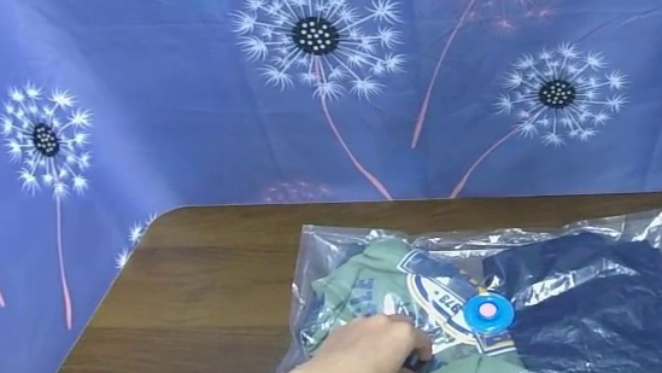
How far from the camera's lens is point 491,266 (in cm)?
63.2

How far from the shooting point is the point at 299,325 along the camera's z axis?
632mm

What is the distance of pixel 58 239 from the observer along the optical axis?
2.197ft

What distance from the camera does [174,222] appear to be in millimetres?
856

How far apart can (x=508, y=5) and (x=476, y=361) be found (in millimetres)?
394

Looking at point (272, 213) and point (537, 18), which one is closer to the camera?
point (537, 18)

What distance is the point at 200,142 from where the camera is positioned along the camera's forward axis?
757mm

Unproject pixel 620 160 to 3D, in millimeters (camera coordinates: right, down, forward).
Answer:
(368, -36, 667)

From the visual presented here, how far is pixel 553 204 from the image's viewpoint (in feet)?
2.42

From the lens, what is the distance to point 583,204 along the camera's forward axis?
2.392ft

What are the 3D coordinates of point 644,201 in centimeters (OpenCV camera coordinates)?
(42.4, 2.5, 70.6)

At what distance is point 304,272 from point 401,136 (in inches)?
8.45

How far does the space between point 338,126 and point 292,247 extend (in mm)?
190

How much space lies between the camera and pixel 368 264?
0.67 meters

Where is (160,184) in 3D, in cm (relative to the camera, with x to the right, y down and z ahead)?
(-23.0, -0.5, 82.3)

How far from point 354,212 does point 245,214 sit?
161 millimetres

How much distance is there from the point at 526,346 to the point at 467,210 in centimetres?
25.1

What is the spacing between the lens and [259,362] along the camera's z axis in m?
0.63

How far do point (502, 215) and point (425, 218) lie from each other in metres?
0.10
